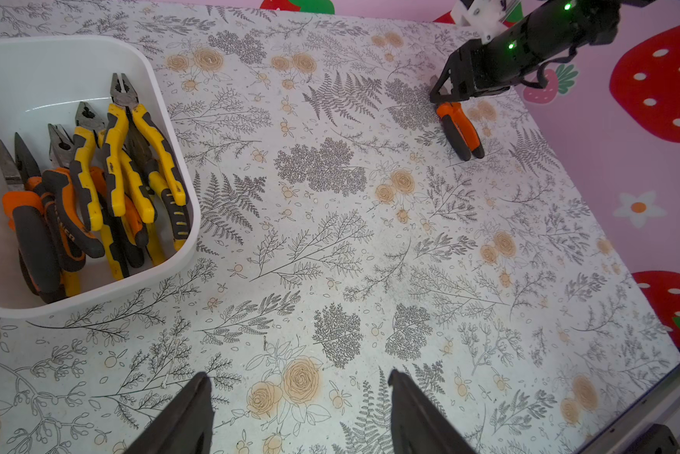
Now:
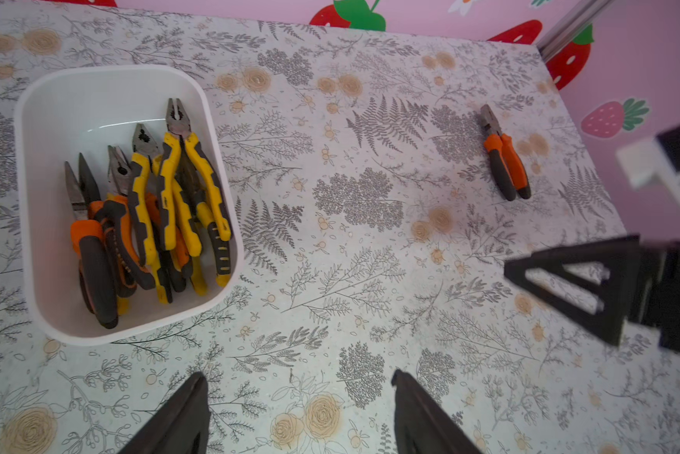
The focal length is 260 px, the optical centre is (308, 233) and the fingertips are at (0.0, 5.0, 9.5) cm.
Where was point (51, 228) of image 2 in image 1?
out of view
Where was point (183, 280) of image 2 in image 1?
[139, 253]
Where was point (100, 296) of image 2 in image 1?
[39, 264]
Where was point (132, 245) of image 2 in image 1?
[76, 213]
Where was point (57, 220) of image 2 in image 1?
out of view
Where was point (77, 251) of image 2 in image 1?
[12, 226]
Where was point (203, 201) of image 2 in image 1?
[155, 171]
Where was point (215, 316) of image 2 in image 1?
[179, 291]
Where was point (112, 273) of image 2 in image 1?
[55, 246]
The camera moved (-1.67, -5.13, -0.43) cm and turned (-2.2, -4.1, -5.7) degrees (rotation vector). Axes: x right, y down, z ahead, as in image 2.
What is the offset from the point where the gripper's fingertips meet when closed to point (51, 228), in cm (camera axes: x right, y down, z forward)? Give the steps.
Same point in image 1: out of view, so can't triangulate
Estimated depth: about 22.1 cm
Right of the camera = (x - centre x) * depth / focal length = (51 - 308) * 22.1 / 260 = -21.8 cm
Down from the camera = (y - centre y) * depth / focal length = (228 - 233) * 22.1 / 260 = -0.4 cm
From the fingertips = (right, down, depth) - fingertips = (-21.8, -0.4, 22.1) - (0.0, 5.0, 9.5) = (-21.8, -5.4, 12.6) cm
Would closing now pinch that exact spot? no
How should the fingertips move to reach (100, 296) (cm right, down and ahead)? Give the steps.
Same point in image 1: (39, 264)
Lens distortion: small
With the camera's turn undone = (39, 264) rotated by (2.2, 4.1, 5.7) degrees = (74, 228)
Parallax in y = 228 - 296 = -68 px
Pixels from centre = 228 - 233 = -5 px
Depth = (focal length * move down - pixels from centre * move ahead) / parallax = (260 * (-5.13) - (-5) * (-0.43)) / (-68) = (-1333.8 - 2.15) / (-68) = -1335.95 / (-68) = 19.6 cm
Right of the camera: about -15.7 cm
Down from the camera: about 4.4 cm
From the fingertips = (right, down, depth) - fingertips = (-15.7, 4.4, 19.6) - (0.0, 5.0, 9.5) = (-15.7, -0.6, 10.1) cm
Would closing now pinch that exact spot? no
